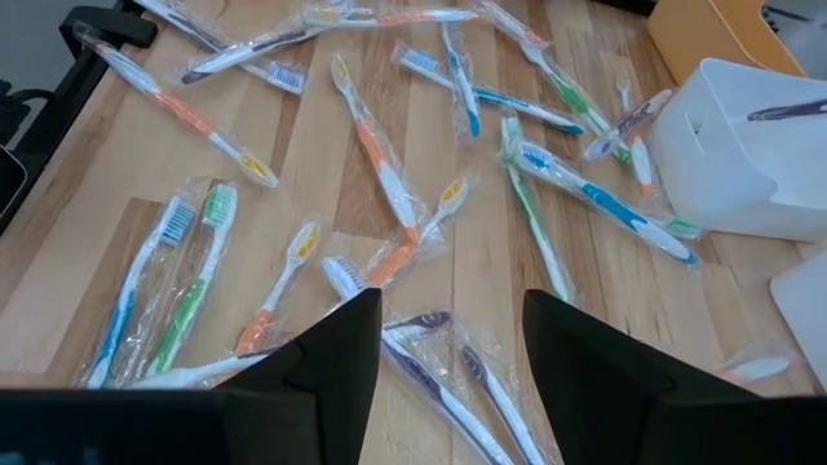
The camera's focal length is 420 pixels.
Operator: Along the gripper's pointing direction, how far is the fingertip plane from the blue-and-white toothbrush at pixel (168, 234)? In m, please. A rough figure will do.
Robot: roughly 0.14m
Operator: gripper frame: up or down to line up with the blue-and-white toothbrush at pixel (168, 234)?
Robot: down
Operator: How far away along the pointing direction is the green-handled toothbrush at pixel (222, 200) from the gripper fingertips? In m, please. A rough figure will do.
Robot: roughly 0.17m
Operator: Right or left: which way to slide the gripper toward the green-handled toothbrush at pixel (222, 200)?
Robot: left
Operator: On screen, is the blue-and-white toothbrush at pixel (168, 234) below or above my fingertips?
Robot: above
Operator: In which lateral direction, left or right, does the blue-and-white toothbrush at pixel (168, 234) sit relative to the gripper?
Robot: left
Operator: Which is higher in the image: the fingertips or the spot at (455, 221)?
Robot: the spot at (455, 221)
